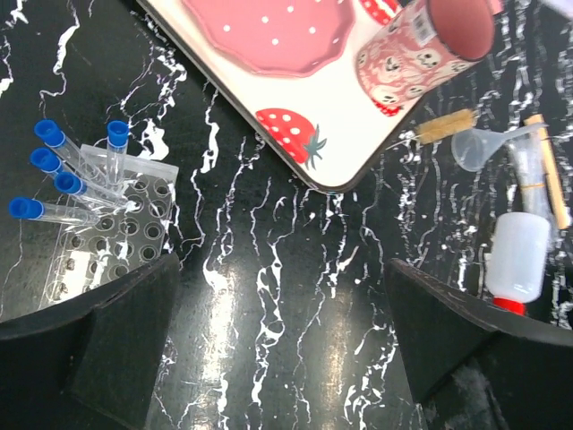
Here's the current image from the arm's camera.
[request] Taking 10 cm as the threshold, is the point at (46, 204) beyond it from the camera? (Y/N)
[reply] Y.
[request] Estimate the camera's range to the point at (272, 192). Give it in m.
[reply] Approx. 0.363 m.
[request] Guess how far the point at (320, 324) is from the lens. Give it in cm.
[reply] Approx. 36.9 cm.
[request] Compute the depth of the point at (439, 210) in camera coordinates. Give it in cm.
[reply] Approx. 44.5 cm.
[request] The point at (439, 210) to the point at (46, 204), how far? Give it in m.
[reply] Approx. 0.415 m.
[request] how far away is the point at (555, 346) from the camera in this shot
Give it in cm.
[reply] Approx. 5.7 cm.
